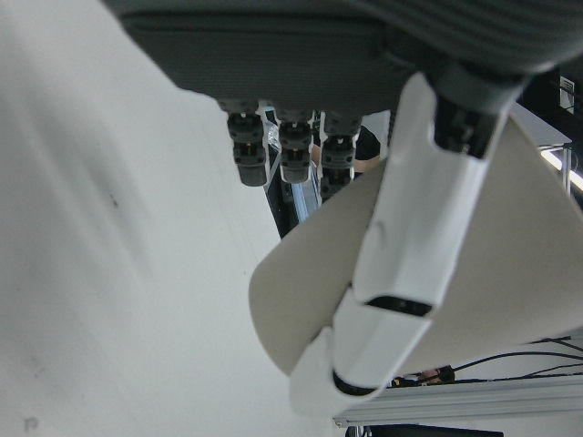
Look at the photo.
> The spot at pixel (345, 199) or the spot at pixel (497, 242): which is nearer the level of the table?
spot at pixel (345, 199)
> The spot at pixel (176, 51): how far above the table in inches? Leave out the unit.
6
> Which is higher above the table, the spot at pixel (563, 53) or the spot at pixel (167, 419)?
spot at pixel (563, 53)
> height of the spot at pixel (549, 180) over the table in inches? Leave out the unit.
8
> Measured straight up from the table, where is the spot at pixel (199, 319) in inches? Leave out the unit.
0
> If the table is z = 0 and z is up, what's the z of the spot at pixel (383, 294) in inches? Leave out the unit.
7
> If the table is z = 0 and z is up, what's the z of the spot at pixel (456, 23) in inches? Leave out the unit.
8
